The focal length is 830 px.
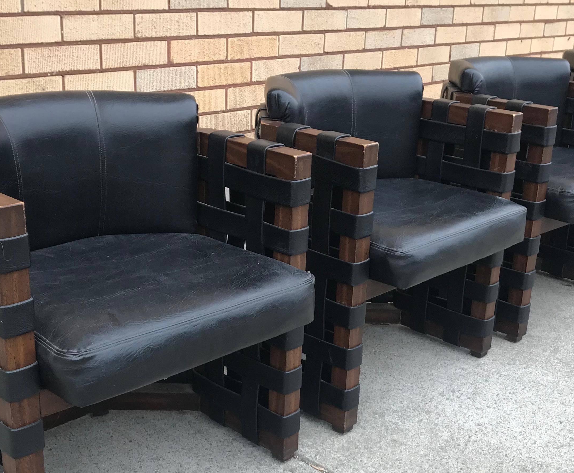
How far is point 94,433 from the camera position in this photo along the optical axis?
226 cm

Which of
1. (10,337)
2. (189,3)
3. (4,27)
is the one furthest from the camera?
(189,3)

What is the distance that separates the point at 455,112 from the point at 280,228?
1012 mm

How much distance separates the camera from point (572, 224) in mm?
3232

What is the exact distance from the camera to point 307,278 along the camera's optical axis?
6.42 ft

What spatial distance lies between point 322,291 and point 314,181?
30 cm

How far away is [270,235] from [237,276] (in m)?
0.20

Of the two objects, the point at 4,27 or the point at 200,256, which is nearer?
the point at 200,256

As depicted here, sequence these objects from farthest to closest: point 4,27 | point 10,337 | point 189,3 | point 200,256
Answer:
point 189,3 > point 4,27 > point 200,256 > point 10,337

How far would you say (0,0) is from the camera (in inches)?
94.2

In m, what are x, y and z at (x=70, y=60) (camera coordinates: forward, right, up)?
(2.60, -0.66, 0.53)

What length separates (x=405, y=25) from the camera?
12.6 ft

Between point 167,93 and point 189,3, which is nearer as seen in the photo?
point 167,93

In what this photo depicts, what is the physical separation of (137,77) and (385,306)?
1194 millimetres

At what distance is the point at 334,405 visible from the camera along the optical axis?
2300 millimetres

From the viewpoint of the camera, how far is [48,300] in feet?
5.58

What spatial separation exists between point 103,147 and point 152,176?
0.49ft

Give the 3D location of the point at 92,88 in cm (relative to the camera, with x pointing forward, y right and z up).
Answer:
(270, -62, 47)

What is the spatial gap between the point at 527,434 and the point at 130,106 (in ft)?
4.63

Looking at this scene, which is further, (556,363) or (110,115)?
(556,363)

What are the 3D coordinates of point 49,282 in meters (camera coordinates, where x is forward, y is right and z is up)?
(1.79, -0.51, -0.10)

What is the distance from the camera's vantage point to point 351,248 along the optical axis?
2183mm

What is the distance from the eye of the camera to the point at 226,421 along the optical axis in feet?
7.51
